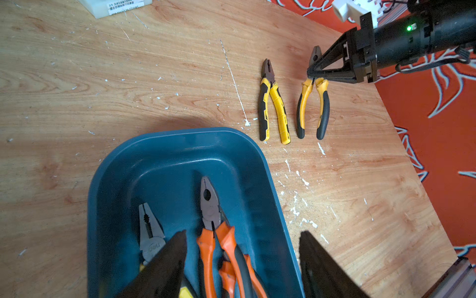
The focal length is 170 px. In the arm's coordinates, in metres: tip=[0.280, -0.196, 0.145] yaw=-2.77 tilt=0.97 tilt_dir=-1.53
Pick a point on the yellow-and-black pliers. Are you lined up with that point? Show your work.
Yellow-and-black pliers: pixel (321, 83)
Spot straight below the gripper: (195, 232)
Offset right in the image ≈ 0.193 m
Offset up in the image ≈ 0.232 m
Image right, in the arm's axes = (cos(yaw), sin(yaw)) = (cos(-2.77), sin(-2.77)) = (-0.932, -0.363)
Image up, in the arm's axes = (-sin(yaw), cos(yaw)) = (0.363, -0.932)
Move = offset right × image right + offset up × image up = 0.193 × (-0.932, -0.363) + 0.232 × (0.363, -0.932) = (-0.096, -0.286) m
Target = tip + move = (0.280, -0.196) + (-0.096, -0.286) = (0.184, -0.482) m
Length of the move = √((-0.096)² + (-0.286)²) = 0.302 m
Lined up (within 0.02 m)? 0.302 ≥ 0.02, so no
